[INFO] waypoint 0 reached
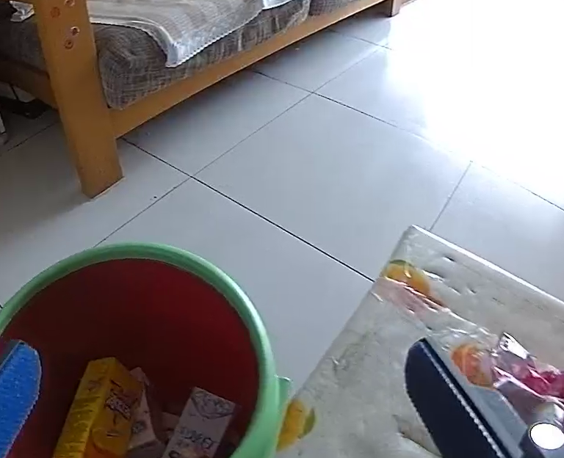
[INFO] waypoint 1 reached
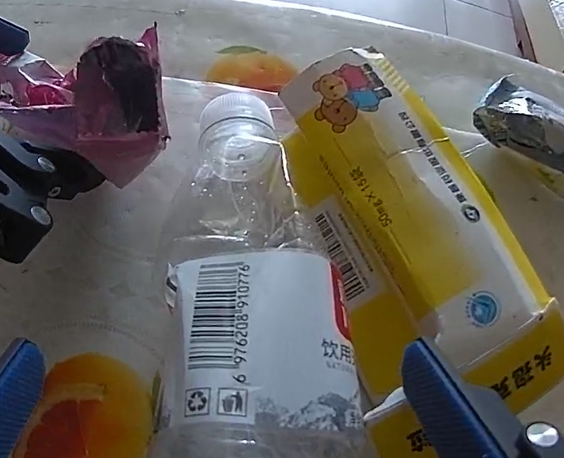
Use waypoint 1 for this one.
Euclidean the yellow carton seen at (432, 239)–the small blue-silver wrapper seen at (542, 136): 9.5 cm
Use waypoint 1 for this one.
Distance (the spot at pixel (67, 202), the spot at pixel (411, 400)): 16.1 cm
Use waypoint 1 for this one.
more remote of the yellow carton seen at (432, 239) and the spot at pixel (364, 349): the spot at pixel (364, 349)
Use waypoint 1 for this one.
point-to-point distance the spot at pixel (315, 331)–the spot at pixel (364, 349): 5.3 cm
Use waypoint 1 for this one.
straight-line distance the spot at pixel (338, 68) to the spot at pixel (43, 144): 11.3 cm
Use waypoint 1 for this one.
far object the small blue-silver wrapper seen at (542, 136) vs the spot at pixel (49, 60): the spot at pixel (49, 60)
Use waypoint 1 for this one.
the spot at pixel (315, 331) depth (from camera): 11.4 cm
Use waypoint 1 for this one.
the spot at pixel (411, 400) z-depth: 10.8 cm
